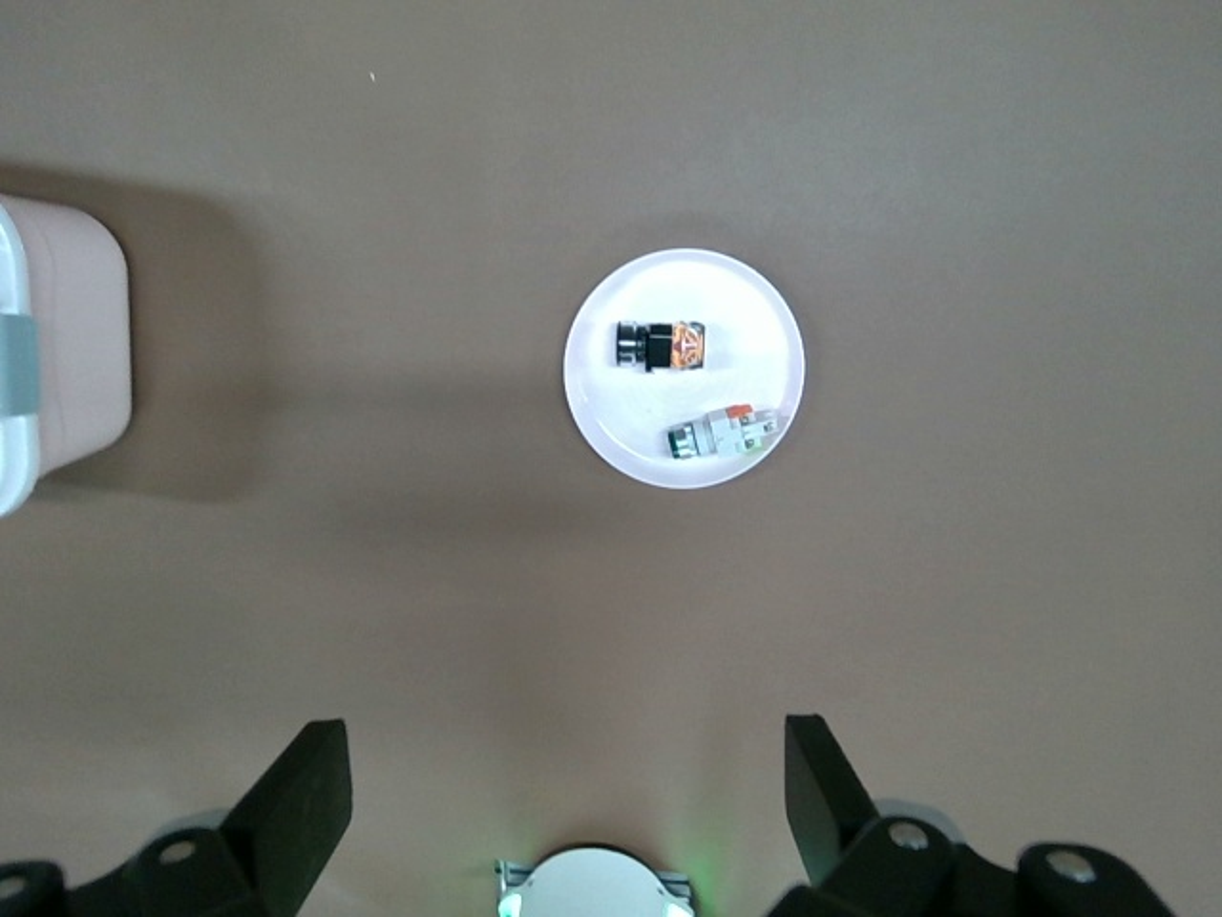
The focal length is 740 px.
Q: I need the width of the white plate at pixel [625, 409]. No need to be exact.
A: Approximately 18 centimetres
Q: Where along the depth axis is the white plate at pixel [625, 409], counting from the camera? No need to be exact.
A: Approximately 59 centimetres
